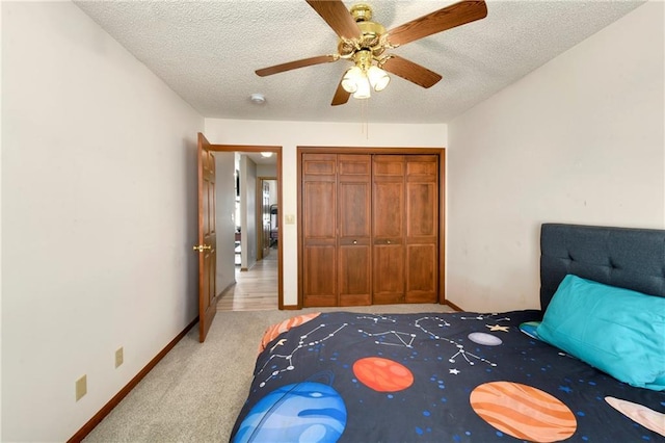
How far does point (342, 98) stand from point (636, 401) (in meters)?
2.21

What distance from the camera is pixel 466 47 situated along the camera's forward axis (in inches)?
76.5

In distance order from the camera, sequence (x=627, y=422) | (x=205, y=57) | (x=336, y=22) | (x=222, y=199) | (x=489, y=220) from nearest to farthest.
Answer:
(x=627, y=422), (x=336, y=22), (x=205, y=57), (x=489, y=220), (x=222, y=199)

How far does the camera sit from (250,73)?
2.30 metres

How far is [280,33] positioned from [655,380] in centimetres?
255

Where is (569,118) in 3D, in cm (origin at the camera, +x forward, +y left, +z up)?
(195, -170, 74)

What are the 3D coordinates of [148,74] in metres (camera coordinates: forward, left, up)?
(2.22, 1.50, 1.20)

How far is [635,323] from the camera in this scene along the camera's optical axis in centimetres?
115

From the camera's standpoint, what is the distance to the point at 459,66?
2209 millimetres

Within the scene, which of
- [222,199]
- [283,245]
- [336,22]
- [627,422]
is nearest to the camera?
[627,422]

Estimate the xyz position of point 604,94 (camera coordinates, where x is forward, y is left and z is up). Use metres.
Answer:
(1.72, -1.71, 0.80)

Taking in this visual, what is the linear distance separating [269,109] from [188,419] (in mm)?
2890

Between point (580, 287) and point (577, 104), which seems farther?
point (577, 104)

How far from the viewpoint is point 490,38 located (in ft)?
6.06

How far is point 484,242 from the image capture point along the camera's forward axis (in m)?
2.90

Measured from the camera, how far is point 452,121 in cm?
356

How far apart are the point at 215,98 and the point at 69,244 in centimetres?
194

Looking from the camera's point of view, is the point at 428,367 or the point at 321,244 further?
the point at 321,244

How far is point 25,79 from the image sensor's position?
127 centimetres

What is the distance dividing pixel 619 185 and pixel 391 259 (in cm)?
239

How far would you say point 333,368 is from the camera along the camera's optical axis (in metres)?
1.18

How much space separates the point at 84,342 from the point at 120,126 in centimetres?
140

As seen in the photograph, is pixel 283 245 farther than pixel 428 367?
Yes
